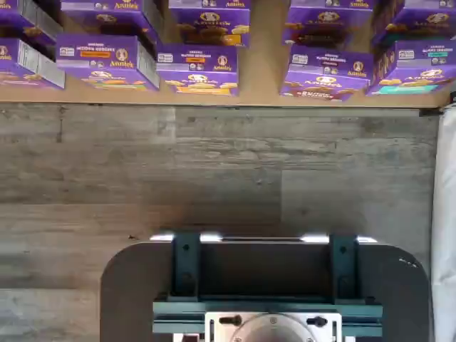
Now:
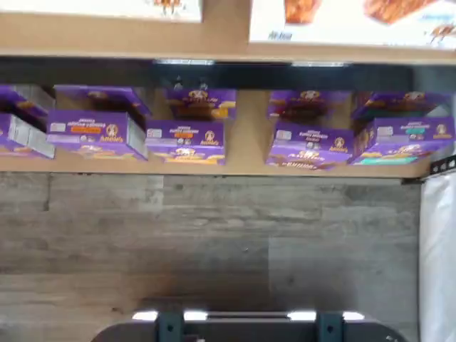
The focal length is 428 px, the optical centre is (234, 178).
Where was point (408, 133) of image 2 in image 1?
[430, 56]
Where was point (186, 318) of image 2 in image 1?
[202, 240]
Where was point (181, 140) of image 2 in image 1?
[193, 65]
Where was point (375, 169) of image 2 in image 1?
[393, 99]
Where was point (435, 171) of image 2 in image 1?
[454, 100]
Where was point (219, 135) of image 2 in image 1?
[233, 60]
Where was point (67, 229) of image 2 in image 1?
[81, 161]
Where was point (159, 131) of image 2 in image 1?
[171, 56]
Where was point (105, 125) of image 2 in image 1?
[114, 49]
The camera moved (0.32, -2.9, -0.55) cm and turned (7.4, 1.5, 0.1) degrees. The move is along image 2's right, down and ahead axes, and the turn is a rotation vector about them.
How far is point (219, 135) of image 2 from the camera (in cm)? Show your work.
In image 1: (233, 60)
Lens distortion: small
Without the rotation = (233, 60) rotated by (-7.4, -1.5, -0.1) degrees = (222, 118)
Parallax in y = 118 - 135 = -17 px
Pixels from centre = 118 - 178 = -60 px
Depth = (focal length · move down - pixels from centre · move ahead) / parallax = (428 · (-2.9) - (-60) · (-0.55)) / (-17) = (-1241.2 - 33) / (-17) = -1274.2 / (-17) = 75.0 cm
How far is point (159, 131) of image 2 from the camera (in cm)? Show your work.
In image 1: (171, 56)
Lens distortion: small
Without the rotation = (171, 56) rotated by (-7.4, -1.5, -0.1) degrees = (161, 114)
Parallax in y = 114 - 131 = -17 px
Pixels from centre = 114 - 178 = -64 px
Depth = (focal length · move down - pixels from centre · move ahead) / parallax = (428 · (-2.9) - (-64) · (-0.55)) / (-17) = (-1241.2 - 35.2) / (-17) = -1276.4 / (-17) = 75.1 cm
